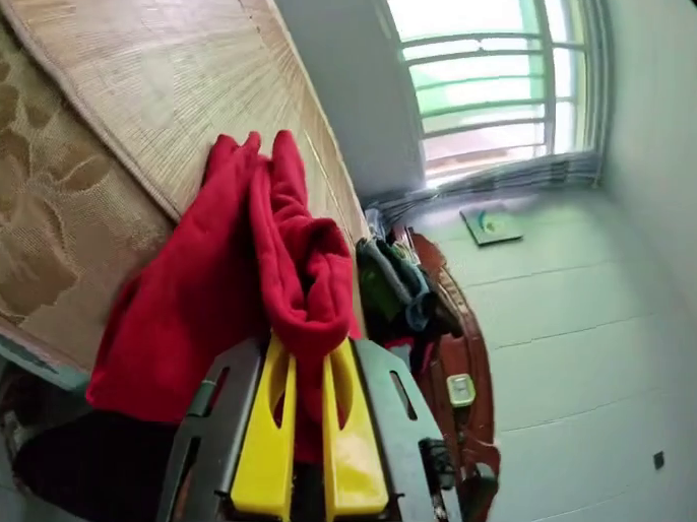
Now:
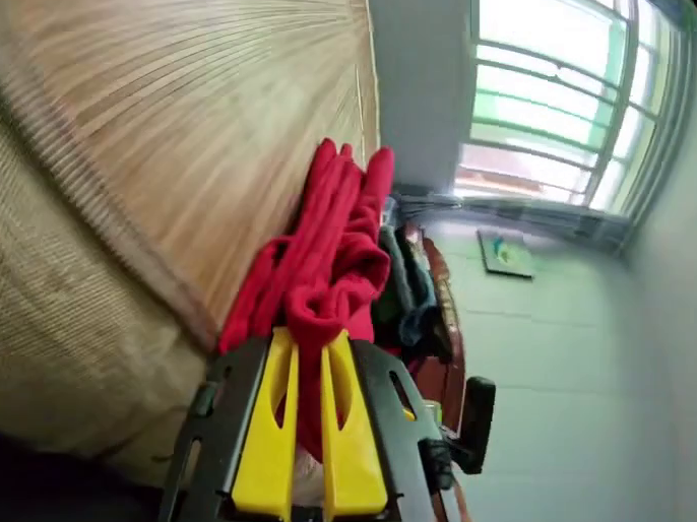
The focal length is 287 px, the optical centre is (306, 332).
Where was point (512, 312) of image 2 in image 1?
[513, 274]
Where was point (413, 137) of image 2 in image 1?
[375, 149]
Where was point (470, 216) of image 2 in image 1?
[449, 201]
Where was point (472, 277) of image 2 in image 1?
[468, 255]
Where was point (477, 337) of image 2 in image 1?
[487, 307]
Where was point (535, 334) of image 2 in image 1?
[540, 287]
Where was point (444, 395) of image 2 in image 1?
[471, 366]
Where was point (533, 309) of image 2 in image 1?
[532, 265]
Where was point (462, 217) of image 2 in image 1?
[442, 205]
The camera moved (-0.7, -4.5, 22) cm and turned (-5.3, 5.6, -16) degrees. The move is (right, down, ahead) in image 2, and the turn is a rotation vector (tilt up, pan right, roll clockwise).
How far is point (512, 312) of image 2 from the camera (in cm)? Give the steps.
Same point in image 1: (513, 274)
Lens distortion: too large to triangulate
Depth ~ 196.7 cm
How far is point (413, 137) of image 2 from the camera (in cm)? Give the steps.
Same point in image 1: (375, 149)
Lens distortion: too large to triangulate
Depth ~ 196.1 cm
